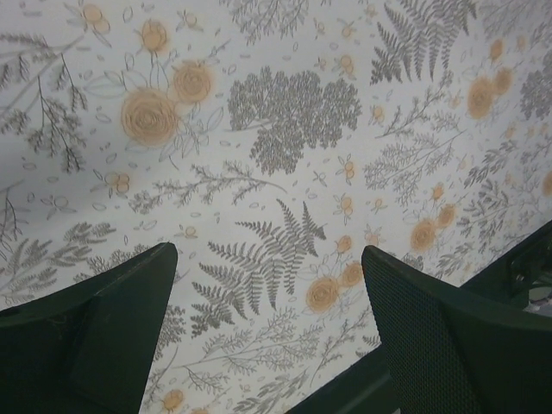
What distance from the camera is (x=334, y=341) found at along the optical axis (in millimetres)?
378

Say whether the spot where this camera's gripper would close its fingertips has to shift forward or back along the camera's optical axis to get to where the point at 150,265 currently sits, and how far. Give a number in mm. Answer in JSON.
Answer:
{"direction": "back", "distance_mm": 29}

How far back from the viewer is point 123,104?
0.236m

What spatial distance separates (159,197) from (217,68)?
109mm

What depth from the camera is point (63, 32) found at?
0.212 meters

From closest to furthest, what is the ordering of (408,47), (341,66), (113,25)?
(113,25) → (341,66) → (408,47)

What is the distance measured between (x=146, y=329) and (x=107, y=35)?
200 mm

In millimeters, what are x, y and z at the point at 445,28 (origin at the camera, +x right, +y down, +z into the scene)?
(180, -186, 342)

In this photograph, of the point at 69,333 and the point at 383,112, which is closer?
the point at 69,333

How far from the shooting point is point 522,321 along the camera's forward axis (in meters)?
0.066

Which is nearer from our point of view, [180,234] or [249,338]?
[180,234]

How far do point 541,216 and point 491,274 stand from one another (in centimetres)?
12.6

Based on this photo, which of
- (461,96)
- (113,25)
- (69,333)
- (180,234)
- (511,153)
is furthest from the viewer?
(511,153)

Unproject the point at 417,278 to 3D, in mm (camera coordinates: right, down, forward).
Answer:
(45, 21, 102)

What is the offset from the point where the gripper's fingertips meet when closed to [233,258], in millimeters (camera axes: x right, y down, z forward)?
(-30, 25, 151)

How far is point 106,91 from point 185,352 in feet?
0.733

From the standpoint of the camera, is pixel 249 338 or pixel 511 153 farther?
pixel 511 153

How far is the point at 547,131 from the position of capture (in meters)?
0.461

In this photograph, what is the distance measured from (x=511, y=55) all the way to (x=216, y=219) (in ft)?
1.303

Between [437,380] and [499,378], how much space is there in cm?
2.4

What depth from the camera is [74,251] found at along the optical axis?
0.244 metres

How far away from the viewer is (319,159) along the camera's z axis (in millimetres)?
314

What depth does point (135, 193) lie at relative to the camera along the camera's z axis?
0.830ft

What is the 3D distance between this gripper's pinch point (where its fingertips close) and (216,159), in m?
0.143

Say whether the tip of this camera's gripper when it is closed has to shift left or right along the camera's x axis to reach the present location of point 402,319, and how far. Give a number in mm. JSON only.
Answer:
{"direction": "right", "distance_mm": 42}

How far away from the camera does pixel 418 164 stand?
371 mm

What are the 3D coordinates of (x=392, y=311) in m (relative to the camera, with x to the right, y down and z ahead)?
(0.041, 0.033, 0.110)
